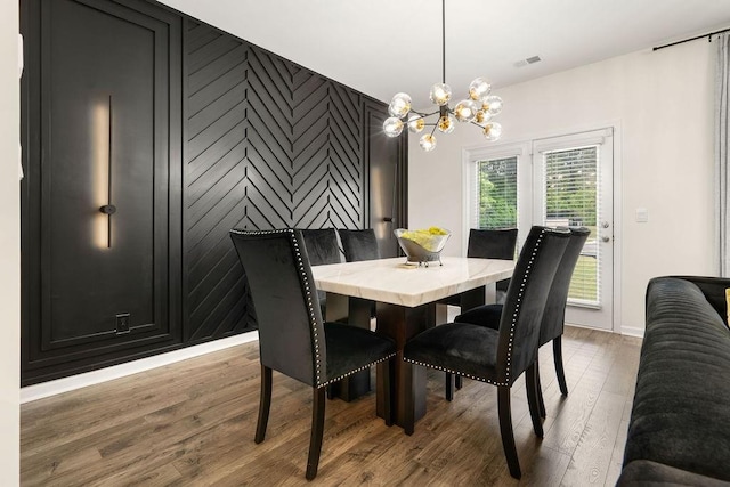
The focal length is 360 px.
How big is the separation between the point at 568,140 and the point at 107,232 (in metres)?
4.27

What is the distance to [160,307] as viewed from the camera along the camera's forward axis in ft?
9.13

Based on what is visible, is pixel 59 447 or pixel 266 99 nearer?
pixel 59 447

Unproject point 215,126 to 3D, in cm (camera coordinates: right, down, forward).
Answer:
(-129, -101, 310)

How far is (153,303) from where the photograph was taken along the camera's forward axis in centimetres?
275

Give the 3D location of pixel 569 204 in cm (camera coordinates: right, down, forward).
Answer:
(217, -41, 381)

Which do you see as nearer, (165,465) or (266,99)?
(165,465)

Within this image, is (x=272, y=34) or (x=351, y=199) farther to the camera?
(x=351, y=199)

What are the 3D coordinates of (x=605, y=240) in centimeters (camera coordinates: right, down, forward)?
(242, -3, 362)

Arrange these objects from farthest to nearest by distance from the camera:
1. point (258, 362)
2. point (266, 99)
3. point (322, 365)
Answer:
point (266, 99) → point (258, 362) → point (322, 365)

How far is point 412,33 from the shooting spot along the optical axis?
315 centimetres

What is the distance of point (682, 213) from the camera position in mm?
3213

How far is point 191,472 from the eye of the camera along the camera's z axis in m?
1.49

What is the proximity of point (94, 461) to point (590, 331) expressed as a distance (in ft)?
13.2

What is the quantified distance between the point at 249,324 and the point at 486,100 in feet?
9.00

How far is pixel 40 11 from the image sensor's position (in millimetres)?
2201

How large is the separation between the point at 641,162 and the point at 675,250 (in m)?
0.86

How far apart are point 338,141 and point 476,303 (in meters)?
2.55

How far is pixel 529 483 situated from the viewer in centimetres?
141

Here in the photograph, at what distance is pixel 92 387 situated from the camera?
2365 millimetres

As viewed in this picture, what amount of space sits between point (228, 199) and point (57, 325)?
150cm

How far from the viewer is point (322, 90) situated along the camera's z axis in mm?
4039

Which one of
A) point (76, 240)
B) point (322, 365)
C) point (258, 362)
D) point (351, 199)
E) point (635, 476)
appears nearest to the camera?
point (635, 476)
